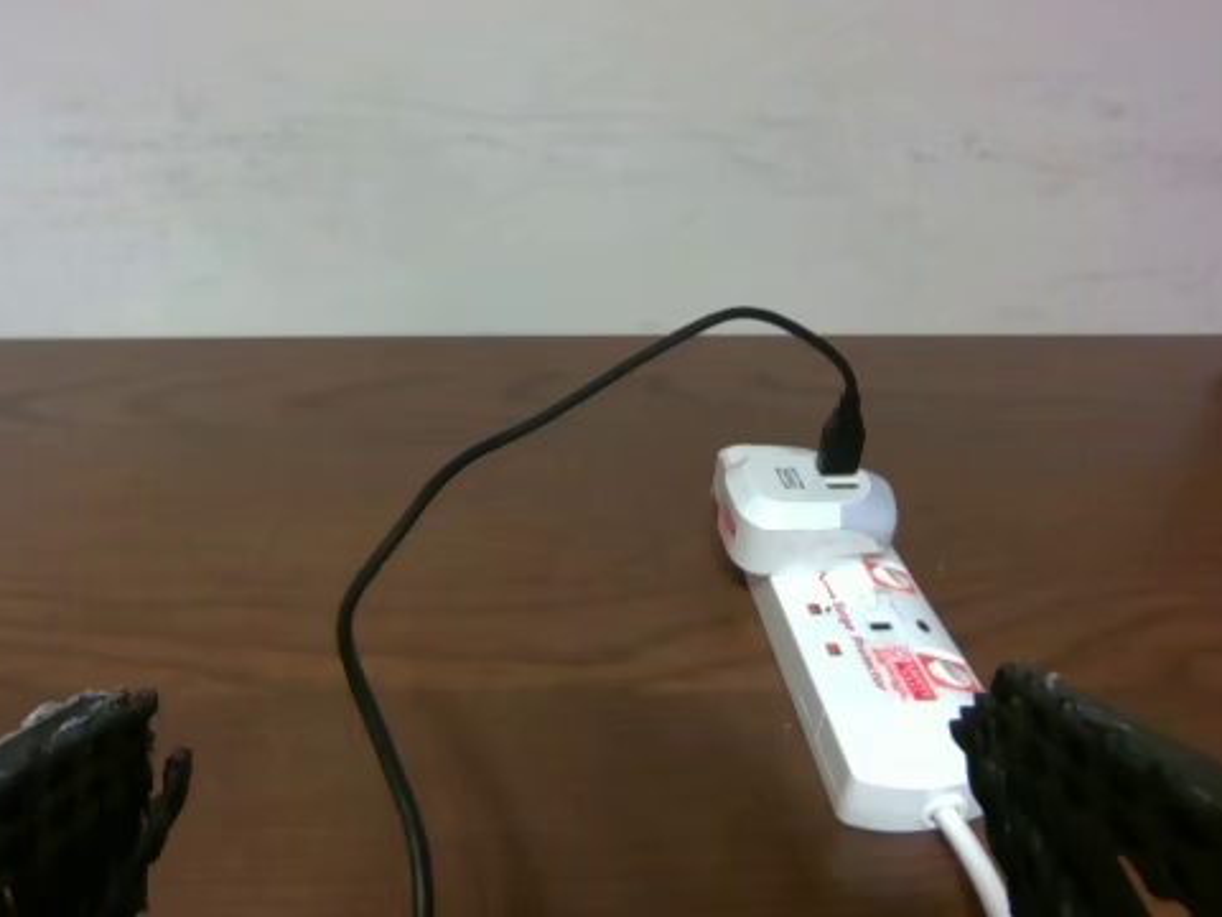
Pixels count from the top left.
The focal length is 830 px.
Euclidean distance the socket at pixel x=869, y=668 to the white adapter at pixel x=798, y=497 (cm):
7.3
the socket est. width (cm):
6.5
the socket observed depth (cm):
29.9
